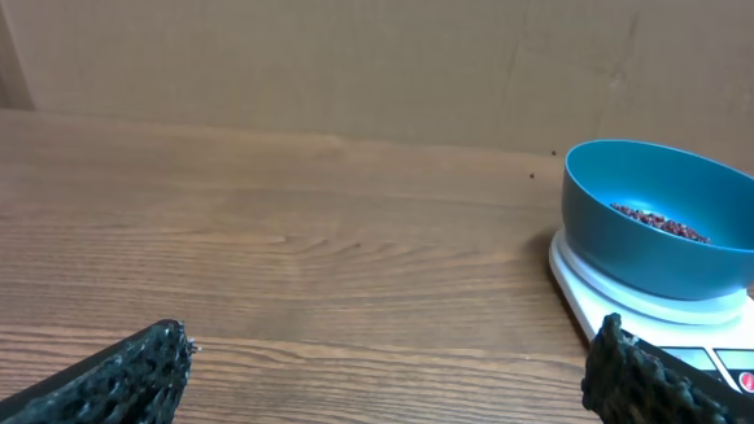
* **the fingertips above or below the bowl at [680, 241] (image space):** below
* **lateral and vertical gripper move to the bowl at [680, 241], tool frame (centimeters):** right 18.1, down 7.0
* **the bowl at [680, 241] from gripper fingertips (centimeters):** 24.7
